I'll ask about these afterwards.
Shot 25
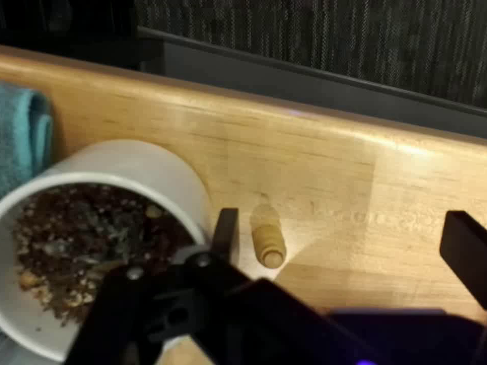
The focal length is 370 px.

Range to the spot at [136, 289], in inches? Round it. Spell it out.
Four inches
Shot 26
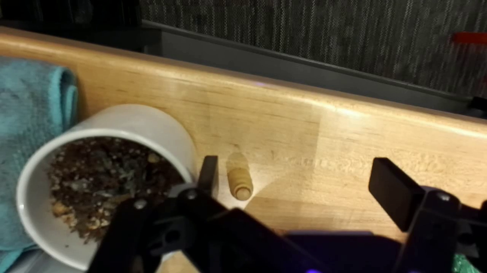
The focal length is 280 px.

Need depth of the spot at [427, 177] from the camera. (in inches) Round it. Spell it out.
Eight inches
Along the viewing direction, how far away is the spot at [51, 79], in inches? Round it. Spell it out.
Six inches
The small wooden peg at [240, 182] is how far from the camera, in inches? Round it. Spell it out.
Seven inches
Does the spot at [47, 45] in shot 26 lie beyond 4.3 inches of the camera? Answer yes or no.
Yes
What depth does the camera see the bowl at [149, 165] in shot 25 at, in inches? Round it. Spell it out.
Six inches
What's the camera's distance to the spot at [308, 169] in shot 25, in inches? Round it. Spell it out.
Seven inches
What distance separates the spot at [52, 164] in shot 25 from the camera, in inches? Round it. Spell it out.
Seven inches
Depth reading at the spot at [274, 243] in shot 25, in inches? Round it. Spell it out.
Seven inches
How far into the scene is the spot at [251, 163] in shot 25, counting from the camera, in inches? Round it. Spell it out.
Seven inches
